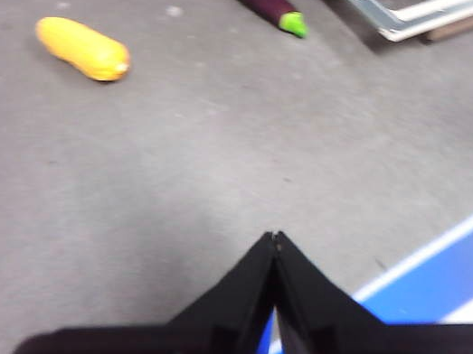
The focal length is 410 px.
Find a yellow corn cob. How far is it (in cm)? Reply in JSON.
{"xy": [102, 58], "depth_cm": 45.0}
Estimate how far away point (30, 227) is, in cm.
36.9
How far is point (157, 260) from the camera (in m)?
0.354
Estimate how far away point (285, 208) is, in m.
0.387
